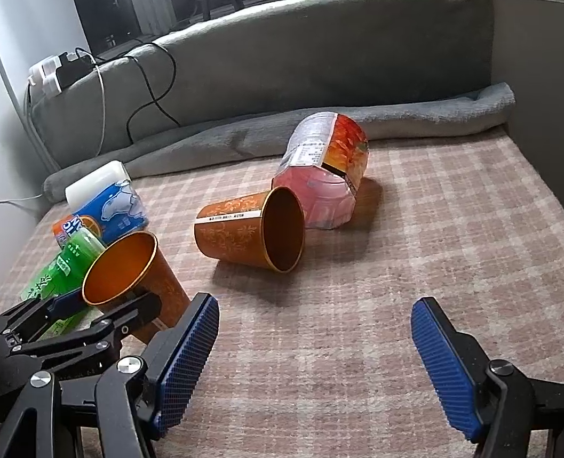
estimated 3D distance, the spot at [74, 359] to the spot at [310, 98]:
42 centimeters.
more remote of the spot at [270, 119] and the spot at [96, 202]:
The spot at [270, 119].
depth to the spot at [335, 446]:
17 centimeters.
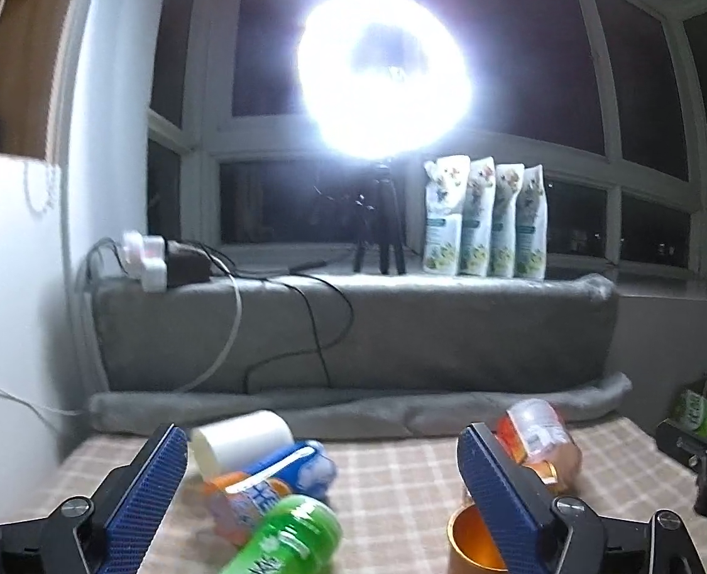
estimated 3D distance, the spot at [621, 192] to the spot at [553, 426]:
146 centimeters.
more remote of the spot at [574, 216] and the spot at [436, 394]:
The spot at [574, 216].
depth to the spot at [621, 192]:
133 centimeters.
